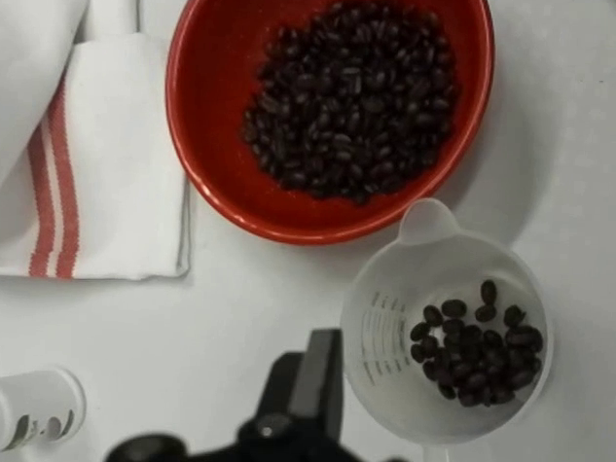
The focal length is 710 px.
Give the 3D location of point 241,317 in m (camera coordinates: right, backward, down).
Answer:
(-0.036, -0.401, 0.048)

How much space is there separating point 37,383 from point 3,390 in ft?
0.08

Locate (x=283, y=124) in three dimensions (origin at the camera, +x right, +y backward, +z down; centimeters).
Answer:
(-1.2, -39.1, -5.6)

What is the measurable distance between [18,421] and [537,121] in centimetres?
31.2

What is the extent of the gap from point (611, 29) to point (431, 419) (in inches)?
8.14

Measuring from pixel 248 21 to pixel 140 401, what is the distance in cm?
22.1

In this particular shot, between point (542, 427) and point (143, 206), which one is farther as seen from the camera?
point (143, 206)

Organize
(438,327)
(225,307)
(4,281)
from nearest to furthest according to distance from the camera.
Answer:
(438,327) < (225,307) < (4,281)

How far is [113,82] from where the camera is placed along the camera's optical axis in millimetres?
431

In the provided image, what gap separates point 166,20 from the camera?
448 millimetres

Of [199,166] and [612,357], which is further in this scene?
[199,166]

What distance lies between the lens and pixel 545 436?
32.6cm

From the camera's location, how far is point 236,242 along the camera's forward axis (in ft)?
1.34

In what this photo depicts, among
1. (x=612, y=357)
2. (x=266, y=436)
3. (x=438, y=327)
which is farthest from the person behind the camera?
(x=438, y=327)

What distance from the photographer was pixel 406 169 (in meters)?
0.36

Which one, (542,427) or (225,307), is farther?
(225,307)

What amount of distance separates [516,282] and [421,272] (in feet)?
0.15

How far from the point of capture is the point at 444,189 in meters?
0.36

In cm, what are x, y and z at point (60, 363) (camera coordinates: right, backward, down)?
(-14.7, -44.8, 8.0)

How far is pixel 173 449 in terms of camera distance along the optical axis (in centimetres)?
11.1

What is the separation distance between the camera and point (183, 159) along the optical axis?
14.17 inches

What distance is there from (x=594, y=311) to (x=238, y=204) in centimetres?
17.7

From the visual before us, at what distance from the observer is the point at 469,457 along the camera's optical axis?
1.114 ft
